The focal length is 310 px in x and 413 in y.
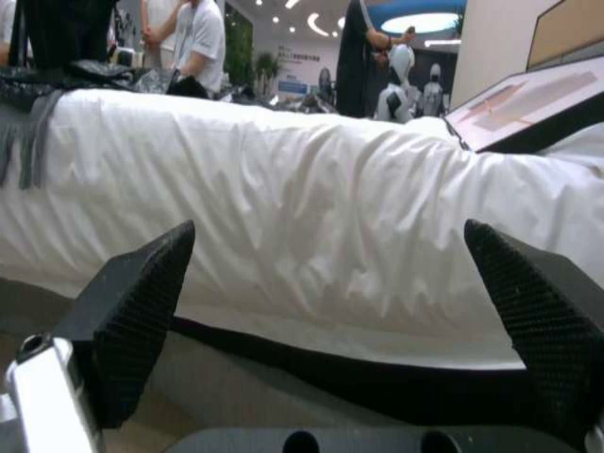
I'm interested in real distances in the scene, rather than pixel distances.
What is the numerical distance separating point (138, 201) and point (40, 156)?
0.656 ft

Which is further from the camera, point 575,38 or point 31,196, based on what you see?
point 575,38

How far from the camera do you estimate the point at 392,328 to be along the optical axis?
1.430 feet

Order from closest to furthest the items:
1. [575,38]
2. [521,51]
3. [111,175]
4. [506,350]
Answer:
[506,350], [111,175], [575,38], [521,51]

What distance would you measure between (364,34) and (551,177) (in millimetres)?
1979

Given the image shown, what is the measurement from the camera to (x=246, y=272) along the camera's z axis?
48.6 centimetres

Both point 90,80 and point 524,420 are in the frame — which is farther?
point 90,80

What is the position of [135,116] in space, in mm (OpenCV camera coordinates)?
(-282, -138, 514)

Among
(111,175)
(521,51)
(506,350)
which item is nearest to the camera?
(506,350)

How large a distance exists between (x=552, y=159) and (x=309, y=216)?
1.118ft

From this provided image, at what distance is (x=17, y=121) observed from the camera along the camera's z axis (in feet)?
1.814

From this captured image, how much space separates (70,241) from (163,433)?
347 mm

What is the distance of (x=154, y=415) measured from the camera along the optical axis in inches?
26.57

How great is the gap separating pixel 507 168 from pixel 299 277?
31.1cm

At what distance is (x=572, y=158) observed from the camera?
424 mm

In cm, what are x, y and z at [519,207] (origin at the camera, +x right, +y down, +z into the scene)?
(28.2, -1.8, 40.0)

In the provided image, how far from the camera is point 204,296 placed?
51.9 centimetres

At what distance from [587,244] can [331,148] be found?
0.329 m

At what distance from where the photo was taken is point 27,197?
1.849 ft

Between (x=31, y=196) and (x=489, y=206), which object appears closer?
(x=489, y=206)

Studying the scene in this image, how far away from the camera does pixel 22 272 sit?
62.3cm

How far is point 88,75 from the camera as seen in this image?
0.614 m

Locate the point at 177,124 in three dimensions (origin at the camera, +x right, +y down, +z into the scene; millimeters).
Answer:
(-207, -124, 500)
